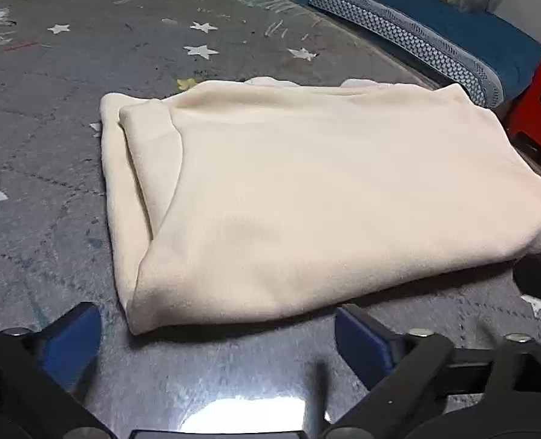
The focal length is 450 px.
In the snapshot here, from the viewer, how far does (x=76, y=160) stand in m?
0.24

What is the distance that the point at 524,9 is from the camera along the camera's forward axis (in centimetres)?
158.3

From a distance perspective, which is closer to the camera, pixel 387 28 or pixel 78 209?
pixel 78 209

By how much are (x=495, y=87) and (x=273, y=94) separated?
125.0cm

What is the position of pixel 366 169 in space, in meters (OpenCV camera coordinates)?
(0.050, -0.026, 0.231)

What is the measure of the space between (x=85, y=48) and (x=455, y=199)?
1.009ft

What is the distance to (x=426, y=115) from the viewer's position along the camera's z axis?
0.952 ft

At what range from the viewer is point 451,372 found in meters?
0.09

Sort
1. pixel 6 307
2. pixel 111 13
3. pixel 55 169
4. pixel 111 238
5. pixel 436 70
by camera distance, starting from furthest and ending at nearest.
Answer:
1. pixel 436 70
2. pixel 111 13
3. pixel 55 169
4. pixel 111 238
5. pixel 6 307

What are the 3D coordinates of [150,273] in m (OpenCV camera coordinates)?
(-0.043, 0.020, 0.159)

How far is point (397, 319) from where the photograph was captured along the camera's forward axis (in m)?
0.20

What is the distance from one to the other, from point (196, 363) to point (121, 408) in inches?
1.38

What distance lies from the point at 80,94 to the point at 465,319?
282 millimetres

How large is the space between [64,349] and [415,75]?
376mm

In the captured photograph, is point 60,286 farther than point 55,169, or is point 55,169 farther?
point 55,169

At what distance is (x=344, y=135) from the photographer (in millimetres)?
254

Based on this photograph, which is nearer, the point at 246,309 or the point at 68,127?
the point at 246,309

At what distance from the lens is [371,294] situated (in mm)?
208

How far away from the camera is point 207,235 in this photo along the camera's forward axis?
0.18 m

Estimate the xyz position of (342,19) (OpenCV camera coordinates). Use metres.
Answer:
(0.274, -0.713, 1.503)

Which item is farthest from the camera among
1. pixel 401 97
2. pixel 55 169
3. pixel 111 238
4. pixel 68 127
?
pixel 401 97

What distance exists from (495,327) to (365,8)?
146.7 cm

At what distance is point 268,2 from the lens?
0.46 m
